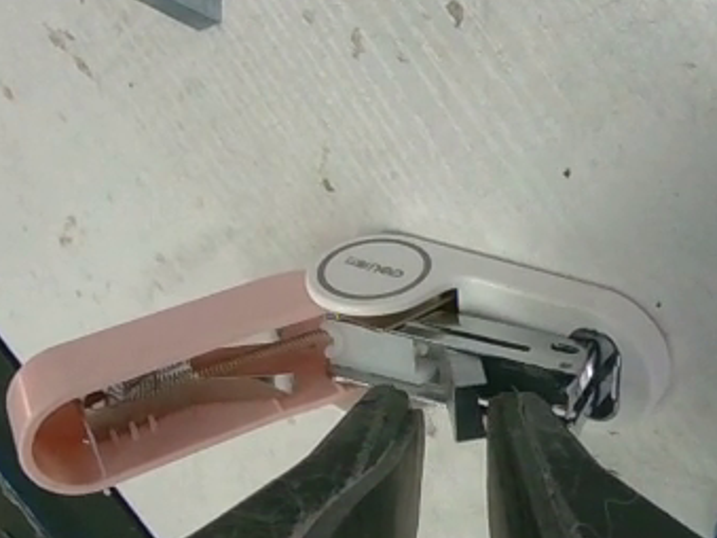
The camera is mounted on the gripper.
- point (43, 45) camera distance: 0.22 m
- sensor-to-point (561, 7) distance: 0.14 m
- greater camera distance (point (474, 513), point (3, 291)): Point (3, 291)
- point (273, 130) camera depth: 0.19 m
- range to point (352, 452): 0.11 m
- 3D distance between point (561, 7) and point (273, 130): 0.07 m
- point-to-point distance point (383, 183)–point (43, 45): 0.10 m
